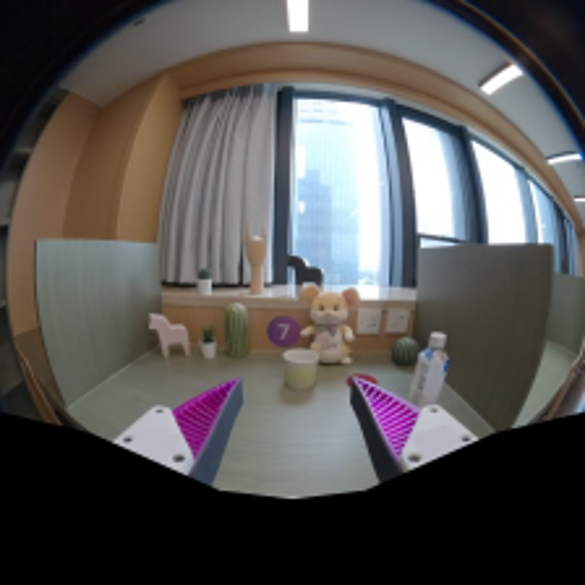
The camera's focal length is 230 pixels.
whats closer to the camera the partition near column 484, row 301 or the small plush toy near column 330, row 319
partition
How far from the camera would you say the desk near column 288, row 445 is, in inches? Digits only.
14.0
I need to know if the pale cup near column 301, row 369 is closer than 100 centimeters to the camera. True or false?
True.
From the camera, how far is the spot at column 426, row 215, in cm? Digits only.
133.7
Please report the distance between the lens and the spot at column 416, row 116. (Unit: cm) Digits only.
119.0
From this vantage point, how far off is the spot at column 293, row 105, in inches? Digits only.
46.7
